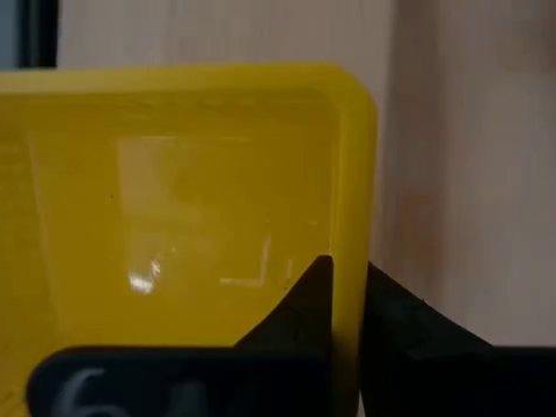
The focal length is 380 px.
- depth reading for pixel (260, 35): 8.6 in.
- pixel (124, 272) z distance from camera: 8.1 in.
- the yellow basket near (146, 209) z distance from camera: 7.9 in.
- pixel (511, 43) distance from viewpoint: 8.0 in.
- pixel (219, 300) camera range: 7.8 in.
- pixel (465, 239) distance to camera: 8.0 in.
